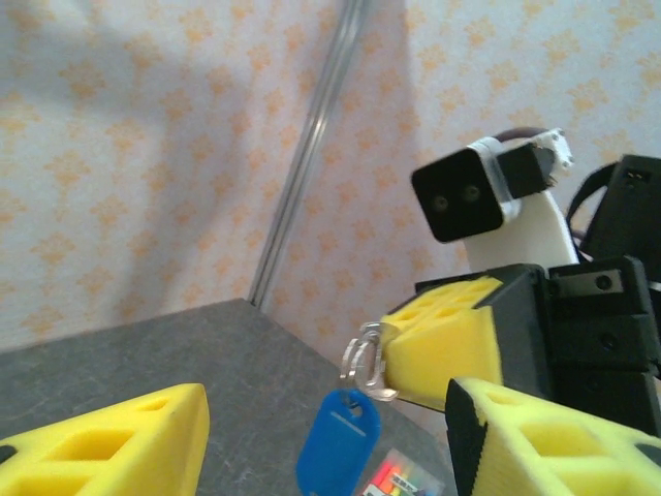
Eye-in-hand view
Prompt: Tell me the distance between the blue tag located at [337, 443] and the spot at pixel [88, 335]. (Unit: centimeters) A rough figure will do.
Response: 70 cm

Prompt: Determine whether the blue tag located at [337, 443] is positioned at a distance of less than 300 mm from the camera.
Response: yes

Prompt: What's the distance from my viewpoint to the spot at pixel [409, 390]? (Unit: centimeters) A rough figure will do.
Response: 13 cm

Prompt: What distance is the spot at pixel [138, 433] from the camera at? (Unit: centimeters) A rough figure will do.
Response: 7 cm

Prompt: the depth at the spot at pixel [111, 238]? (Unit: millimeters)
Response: 668 mm

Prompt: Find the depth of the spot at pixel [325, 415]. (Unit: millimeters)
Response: 135 mm

